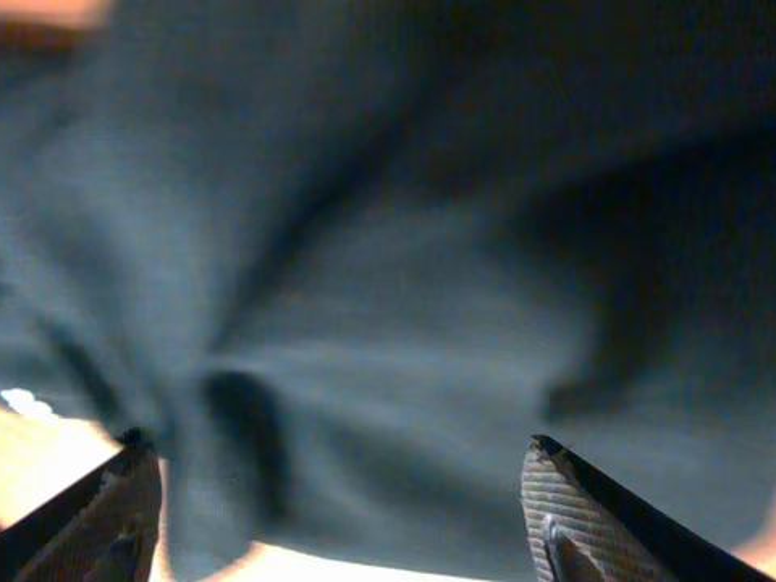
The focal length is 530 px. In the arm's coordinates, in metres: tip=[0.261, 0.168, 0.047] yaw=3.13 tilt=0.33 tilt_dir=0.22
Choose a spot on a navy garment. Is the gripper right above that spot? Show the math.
Navy garment: pixel (275, 228)
Where the gripper would land: (402, 327)
Gap right in the image ≈ -0.031 m
Gap up in the image ≈ 0.027 m
Image right, in the arm's axes = (cos(yaw), sin(yaw)) = (cos(3.13), sin(3.13)) = (-1.000, 0.012)
Image up, in the arm's axes = (-sin(yaw), cos(yaw)) = (-0.012, -1.000)
Move = gap right × image right + gap up × image up = -0.031 × (-1.000, 0.012) + 0.027 × (-0.012, -1.000) = (0.031, -0.027) m
New position = tip + move = (0.261, 0.168) + (0.031, -0.027) = (0.292, 0.141) m
Length of the move = √(0.031² + (-0.027)²) = 0.041 m
Lined up (within 0.02 m)? 0.041 ≥ 0.02, so no
